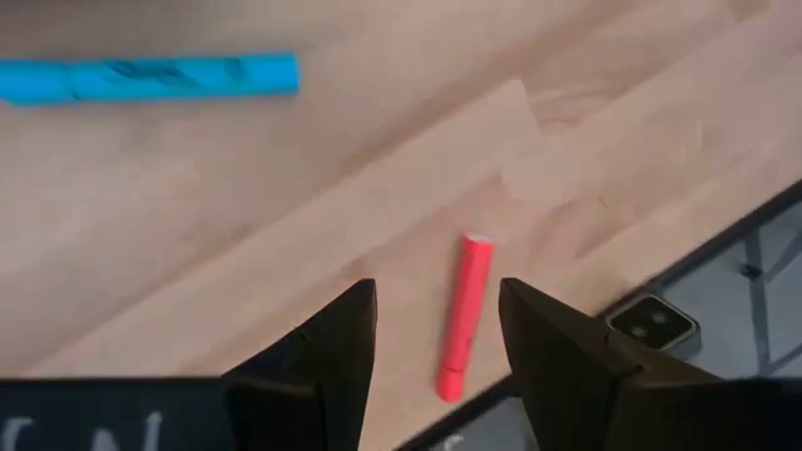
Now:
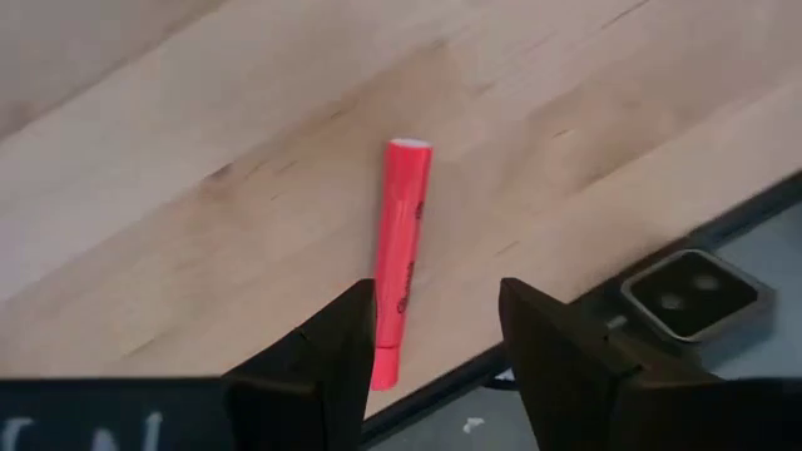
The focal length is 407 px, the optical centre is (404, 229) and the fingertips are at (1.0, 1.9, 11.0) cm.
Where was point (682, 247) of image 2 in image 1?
[643, 292]
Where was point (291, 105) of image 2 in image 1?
[407, 217]
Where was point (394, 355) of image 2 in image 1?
[460, 376]
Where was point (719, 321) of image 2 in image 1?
[668, 344]
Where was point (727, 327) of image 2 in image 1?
[673, 348]
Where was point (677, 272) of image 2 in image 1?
[640, 310]
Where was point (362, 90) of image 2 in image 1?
[450, 206]
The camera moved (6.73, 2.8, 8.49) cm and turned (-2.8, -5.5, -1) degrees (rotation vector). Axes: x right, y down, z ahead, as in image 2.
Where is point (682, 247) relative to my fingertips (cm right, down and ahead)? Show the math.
Match in image 1: (643, 292)
Lens distortion: small
With the camera's turn undone = (643, 292) rotated by (2.8, 5.5, 1) degrees = (696, 280)
Parallax in y = 280 - 247 = 33 px
Pixels from centre = 280 - 229 = 51 px
Depth = (focal length × move down - pixels from centre × move ahead) / parallax = (407 × 2.8 - 51 × 8.49) / 33 = (1139.6 - 432.99) / 33 = 706.61 / 33 = 21.4 cm
Right of the camera ≈ 14.8 cm
Down from the camera ≈ 1.0 cm
From the fingertips = (right, down, depth) - fingertips = (14.8, 1.0, 21.4) - (1.0, 1.9, 11.0) = (13.8, -0.9, 10.4) cm
Between the fingers? no
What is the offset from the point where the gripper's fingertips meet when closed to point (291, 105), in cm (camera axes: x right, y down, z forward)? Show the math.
Match in image 1: (407, 217)
Lens distortion: small
With the camera's turn undone = (407, 217) rotated by (2.8, 5.5, 1) degrees = (447, 197)
Parallax in x = 447 - 291 = 156 px
Pixels from centre = 447 - 404 = 43 px
Depth = (focal length × move right - pixels from centre × move ahead) / parallax = (407 × 6.73 - 43 × 8.49) / 156 = (2739.11 - 365.07) / 156 = 2374.04 / 156 = 15.2 cm
Right of the camera = (x - centre x) × depth / focal length = (291 - 404) × 15.2 / 407 = -4.2 cm
Down from the camera = (y - centre y) × depth / focal length = (105 - 229) × 15.2 / 407 = -4.6 cm
From the fingertips = (right, down, depth) - fingertips = (-4.2, -4.6, 15.2) - (1.0, 1.9, 11.0) = (-5.2, -6.5, 4.2) cm
Between the fingers? no
